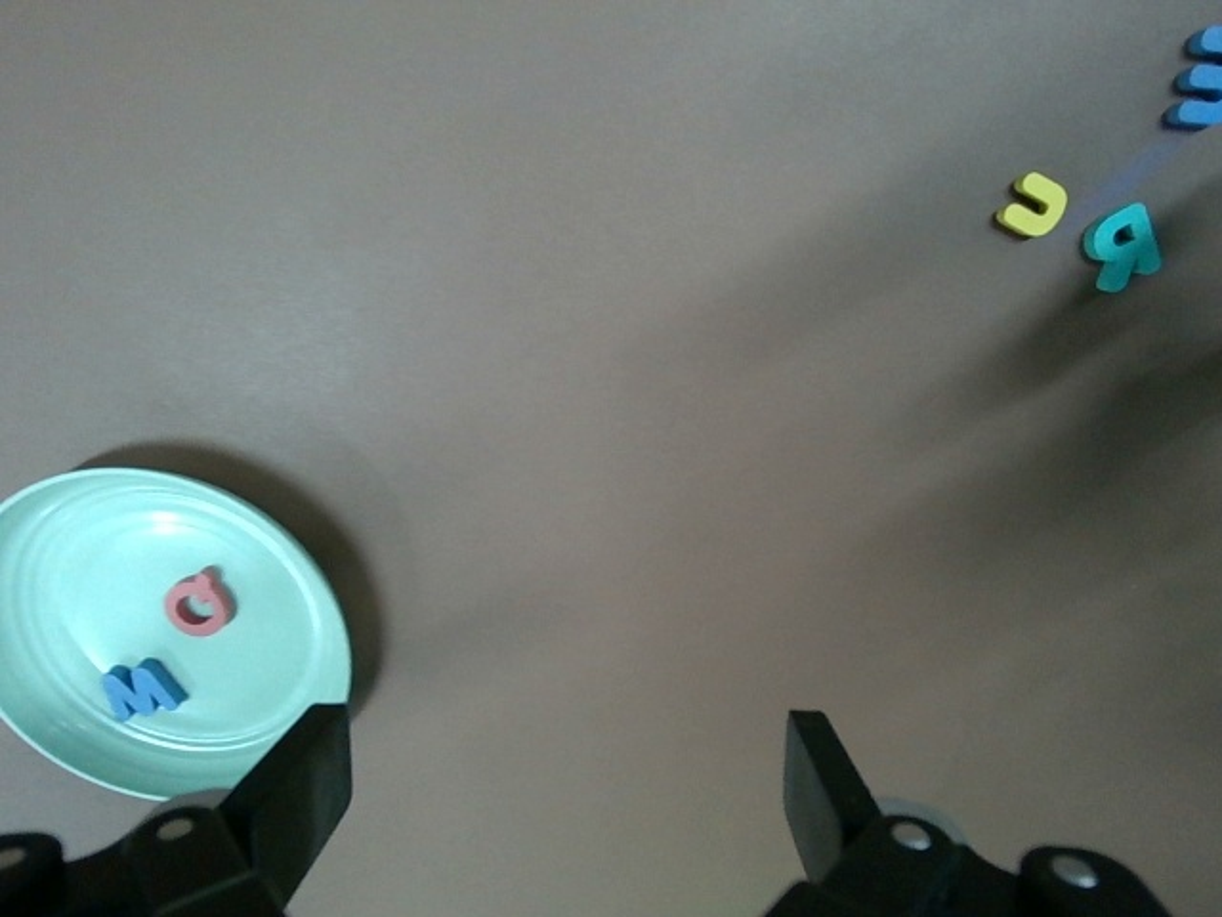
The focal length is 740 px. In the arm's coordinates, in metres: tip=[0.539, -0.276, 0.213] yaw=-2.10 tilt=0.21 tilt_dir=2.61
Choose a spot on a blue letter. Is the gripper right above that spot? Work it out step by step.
Blue letter: pixel (1121, 239)
Going straight down, the gripper lands at: (595, 460)
Gap right in the image: about 0.246 m
Gap up in the image: about 0.102 m
Image right, in the arm's axes = (cos(yaw), sin(yaw)) = (cos(-2.10), sin(-2.10)) = (-0.505, -0.863)
Image up, in the arm's axes = (-sin(yaw), cos(yaw)) = (0.863, -0.505)
Move = gap right * image right + gap up * image up = 0.246 * (-0.505, -0.863) + 0.102 * (0.863, -0.505) = (-0.036, -0.264) m
New position = tip + move = (0.539, -0.276) + (-0.036, -0.264) = (0.503, -0.540) m
Length of the move = sqrt((-0.036)^2 + (-0.264)^2) = 0.266 m
Lined up (within 0.02 m)? 0.266 >= 0.02, so no
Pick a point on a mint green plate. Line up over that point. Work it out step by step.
Mint green plate: pixel (96, 543)
Going straight down, the gripper lands at: (595, 460)
Gap right in the image: about -0.259 m
Gap up in the image: about -0.036 m
Image right, in the arm's axes = (cos(yaw), sin(yaw)) = (cos(-2.10), sin(-2.10)) = (-0.505, -0.863)
Image up, in the arm's axes = (-sin(yaw), cos(yaw)) = (0.863, -0.505)
Move = gap right * image right + gap up * image up = -0.259 * (-0.505, -0.863) + (-0.036) * (0.863, -0.505) = (0.100, 0.242) m
New position = tip + move = (0.539, -0.276) + (0.100, 0.242) = (0.639, -0.034) m
Length of the move = sqrt(0.100^2 + 0.242^2) = 0.262 m
Lined up already (within 0.02 m)? 0.262 >= 0.02, so no
